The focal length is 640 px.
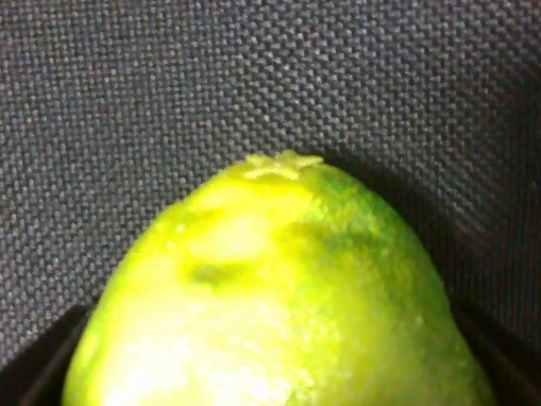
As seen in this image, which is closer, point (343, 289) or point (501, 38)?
point (343, 289)

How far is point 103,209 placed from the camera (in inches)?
4.87

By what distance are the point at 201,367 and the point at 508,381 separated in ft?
0.135

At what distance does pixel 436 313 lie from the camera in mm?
90

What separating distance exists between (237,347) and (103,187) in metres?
0.057

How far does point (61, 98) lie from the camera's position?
0.119 metres

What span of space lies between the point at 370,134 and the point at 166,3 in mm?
45

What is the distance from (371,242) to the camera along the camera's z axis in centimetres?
8.9

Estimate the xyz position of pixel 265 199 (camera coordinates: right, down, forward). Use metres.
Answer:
(-0.001, -0.001, 0.090)

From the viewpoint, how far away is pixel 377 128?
121 mm

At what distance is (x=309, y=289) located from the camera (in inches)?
3.16

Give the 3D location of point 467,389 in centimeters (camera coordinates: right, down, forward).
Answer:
(2.5, 2.4, 8.6)

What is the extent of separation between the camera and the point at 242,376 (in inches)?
2.97

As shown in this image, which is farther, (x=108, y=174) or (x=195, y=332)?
(x=108, y=174)

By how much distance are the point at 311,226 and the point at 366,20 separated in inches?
1.92

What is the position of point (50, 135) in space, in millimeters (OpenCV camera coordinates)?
(-42, -13, 121)

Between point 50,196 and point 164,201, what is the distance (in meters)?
0.022

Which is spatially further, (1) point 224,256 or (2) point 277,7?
(2) point 277,7

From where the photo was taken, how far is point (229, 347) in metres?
0.077

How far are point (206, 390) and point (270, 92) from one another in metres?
0.062

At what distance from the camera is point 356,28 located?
11.8 centimetres
